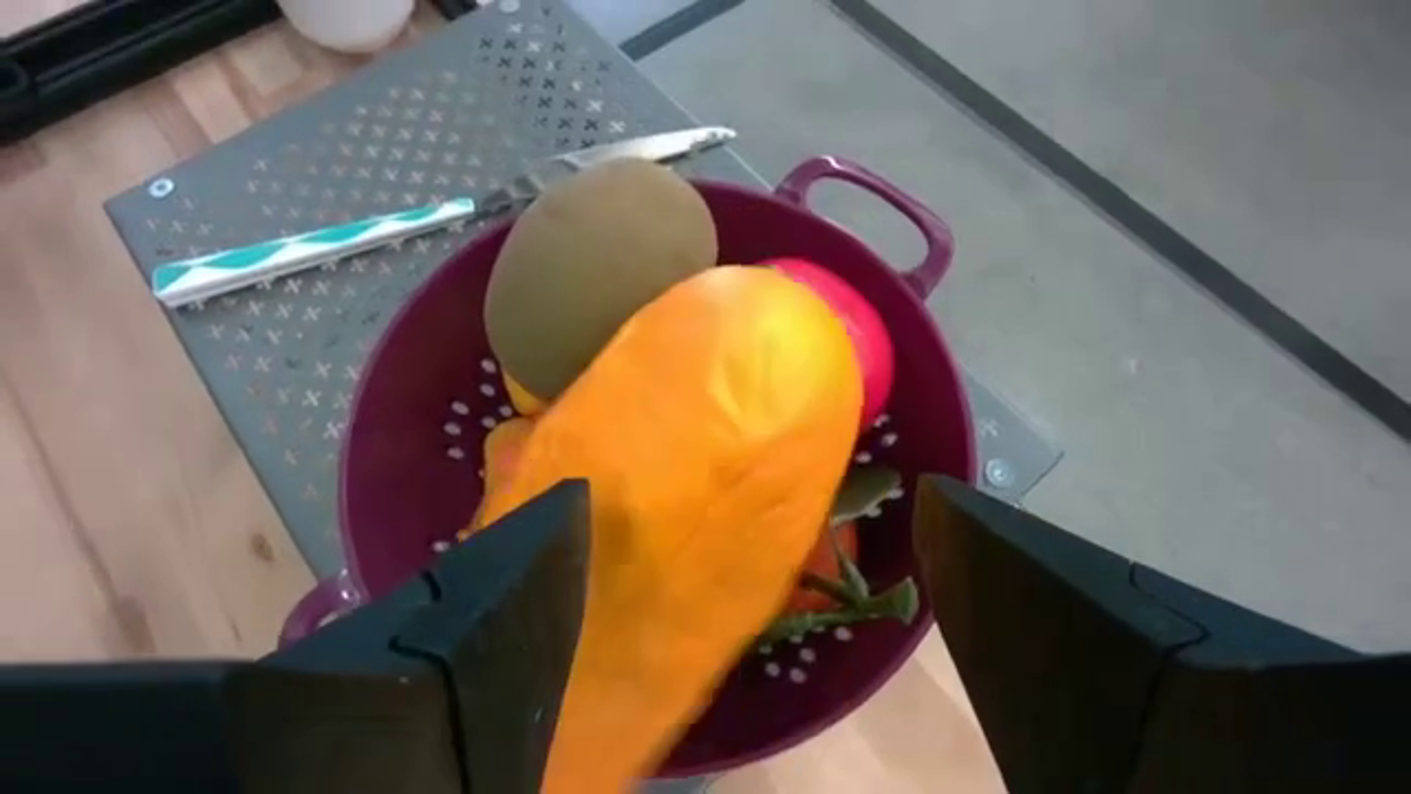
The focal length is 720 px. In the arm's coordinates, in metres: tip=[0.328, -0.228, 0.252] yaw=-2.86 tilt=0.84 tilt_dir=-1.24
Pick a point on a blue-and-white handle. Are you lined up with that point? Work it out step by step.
Blue-and-white handle: at (192, 279)
Spot straight below the gripper: (768, 520)
Error right in the picture ~ -0.203 m
Error up in the picture ~ 0.122 m
Picture right, in the arm's axes = (cos(yaw), sin(yaw)) = (cos(-2.86), sin(-2.86)) = (-0.961, -0.278)
Picture up, in the arm's axes = (-sin(yaw), cos(yaw)) = (0.278, -0.961)
Move = error right * picture right + error up * picture up = -0.203 * (-0.961, -0.278) + 0.122 * (0.278, -0.961) = (0.229, -0.061) m
New position = tip + move = (0.328, -0.228) + (0.229, -0.061) = (0.557, -0.289) m
Length of the move = sqrt(0.229**2 + (-0.061)**2) = 0.237 m
Lined up (within 0.02 m)? 0.237 >= 0.02, so no
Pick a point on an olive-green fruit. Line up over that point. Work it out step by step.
Olive-green fruit: at (609, 239)
Spot straight below the gripper: (768, 520)
Error right in the picture ~ -0.032 m
Error up in the picture ~ 0.072 m
Picture right, in the arm's axes = (cos(yaw), sin(yaw)) = (cos(-2.86), sin(-2.86)) = (-0.961, -0.278)
Picture up, in the arm's axes = (-sin(yaw), cos(yaw)) = (0.278, -0.961)
Move = error right * picture right + error up * picture up = -0.032 * (-0.961, -0.278) + 0.072 * (0.278, -0.961) = (0.051, -0.060) m
New position = tip + move = (0.328, -0.228) + (0.051, -0.060) = (0.379, -0.288) m
Length of the move = sqrt(0.051**2 + (-0.060)**2) = 0.079 m
Lined up already (within 0.02 m)? 0.079 >= 0.02, so no
